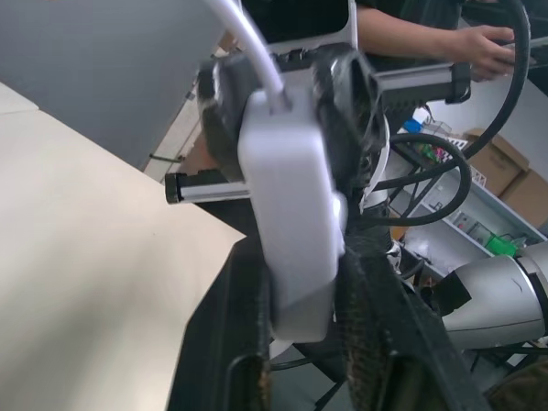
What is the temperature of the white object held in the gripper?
The temperature of the white object cannot be determined from the photo.
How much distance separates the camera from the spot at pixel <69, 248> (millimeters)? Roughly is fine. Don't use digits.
three hundred nineteen millimetres
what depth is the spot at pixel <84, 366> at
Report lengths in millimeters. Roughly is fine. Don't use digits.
two hundred thirty-one millimetres
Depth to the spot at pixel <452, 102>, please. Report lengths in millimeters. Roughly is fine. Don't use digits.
one hundred twenty-four millimetres
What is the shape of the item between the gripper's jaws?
The item is an elongated rectangular block with rounded edges.
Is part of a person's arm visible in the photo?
Yes, a person's forearm and hand are visible near the top of the photo.
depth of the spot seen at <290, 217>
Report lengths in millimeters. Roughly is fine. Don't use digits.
sixty-five millimetres
